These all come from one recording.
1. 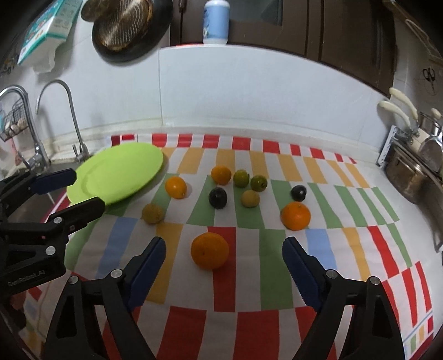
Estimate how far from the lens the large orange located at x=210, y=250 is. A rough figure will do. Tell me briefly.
It's about 6 inches away.
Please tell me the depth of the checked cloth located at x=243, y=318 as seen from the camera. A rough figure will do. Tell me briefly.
That's 5 inches.
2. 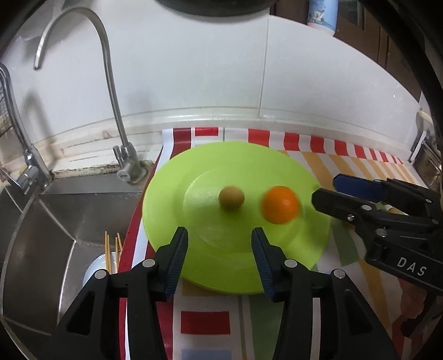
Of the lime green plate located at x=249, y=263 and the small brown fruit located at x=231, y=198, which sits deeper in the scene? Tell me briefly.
The small brown fruit.
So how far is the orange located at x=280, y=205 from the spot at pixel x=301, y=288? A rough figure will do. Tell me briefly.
Around 5 inches, point to point.
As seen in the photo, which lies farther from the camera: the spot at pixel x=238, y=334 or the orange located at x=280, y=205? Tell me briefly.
The orange located at x=280, y=205, I'd say.
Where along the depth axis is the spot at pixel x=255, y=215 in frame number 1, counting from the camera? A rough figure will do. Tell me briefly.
It's about 10 inches away.
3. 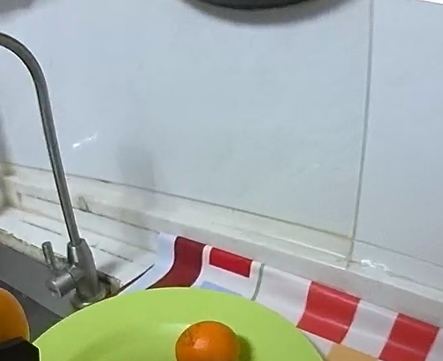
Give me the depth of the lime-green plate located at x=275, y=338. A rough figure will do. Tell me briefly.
I'd say 11 inches.
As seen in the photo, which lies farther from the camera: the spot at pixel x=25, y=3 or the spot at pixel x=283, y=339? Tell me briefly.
the spot at pixel x=25, y=3
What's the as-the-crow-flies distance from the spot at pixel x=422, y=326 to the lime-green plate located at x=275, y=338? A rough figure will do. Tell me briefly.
The distance is about 4 inches.
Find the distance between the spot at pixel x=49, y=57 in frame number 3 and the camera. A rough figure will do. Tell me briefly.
The camera is 17 inches from the spot at pixel x=49, y=57 in frame number 3.
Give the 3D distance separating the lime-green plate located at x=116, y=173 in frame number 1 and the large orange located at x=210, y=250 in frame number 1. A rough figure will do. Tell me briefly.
~11 inches
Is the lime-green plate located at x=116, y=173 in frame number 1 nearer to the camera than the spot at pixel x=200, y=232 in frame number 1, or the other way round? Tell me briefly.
The spot at pixel x=200, y=232 in frame number 1, by the look of it.
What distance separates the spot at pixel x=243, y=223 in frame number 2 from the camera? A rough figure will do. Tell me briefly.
Its depth is about 7 inches.
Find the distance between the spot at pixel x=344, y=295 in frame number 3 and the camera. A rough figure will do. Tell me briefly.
The camera is 12 inches from the spot at pixel x=344, y=295 in frame number 3.
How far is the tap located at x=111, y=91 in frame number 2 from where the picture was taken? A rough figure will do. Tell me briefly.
Looks like 6 inches.
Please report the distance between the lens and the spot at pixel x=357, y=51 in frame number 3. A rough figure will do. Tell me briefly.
10 inches, roughly.
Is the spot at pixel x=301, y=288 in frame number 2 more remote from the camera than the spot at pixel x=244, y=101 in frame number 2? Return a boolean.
false
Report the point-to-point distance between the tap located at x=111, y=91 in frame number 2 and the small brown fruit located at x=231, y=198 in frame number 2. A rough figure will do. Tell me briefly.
Best guess: 8 inches.
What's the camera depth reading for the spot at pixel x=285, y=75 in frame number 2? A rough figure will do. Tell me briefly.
It's roughly 9 inches from the lens.
